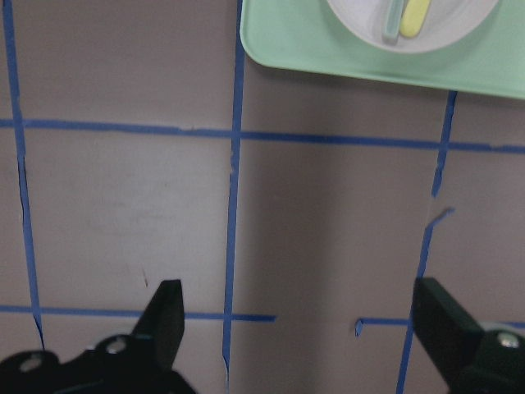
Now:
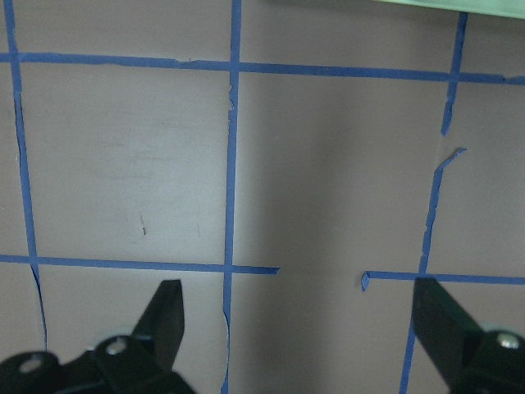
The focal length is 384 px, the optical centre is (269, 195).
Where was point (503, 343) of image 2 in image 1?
on the gripper
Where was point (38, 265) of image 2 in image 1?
[40, 315]
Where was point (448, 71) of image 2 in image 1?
[438, 141]
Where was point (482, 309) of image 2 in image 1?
hidden
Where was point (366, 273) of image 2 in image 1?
[360, 320]
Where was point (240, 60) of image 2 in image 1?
[242, 129]
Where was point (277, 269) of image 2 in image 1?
[275, 317]
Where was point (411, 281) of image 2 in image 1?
[399, 328]
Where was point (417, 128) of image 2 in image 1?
[408, 191]
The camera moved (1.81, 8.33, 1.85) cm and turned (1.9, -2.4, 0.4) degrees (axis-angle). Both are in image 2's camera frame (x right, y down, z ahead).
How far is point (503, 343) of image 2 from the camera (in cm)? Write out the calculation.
Same point in image 1: it moves with the camera, so can't triangulate
Depth ≈ 9.8 cm
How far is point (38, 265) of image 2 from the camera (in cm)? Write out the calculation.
Same point in image 1: (40, 315)
Lens distortion: small
With the camera's turn undone = (40, 315) rotated by (-1.9, 2.4, -0.4) degrees = (60, 328)
Parallax in y = 328 - 265 = 63 px
Pixels from centre = 328 - 195 = 133 px
Depth = (focal length · move down - pixels from centre · move ahead) / parallax = (384 · 8.33 - 133 · 1.85) / 63 = (3198.72 - 246.05) / 63 = 2952.67 / 63 = 46.9 cm
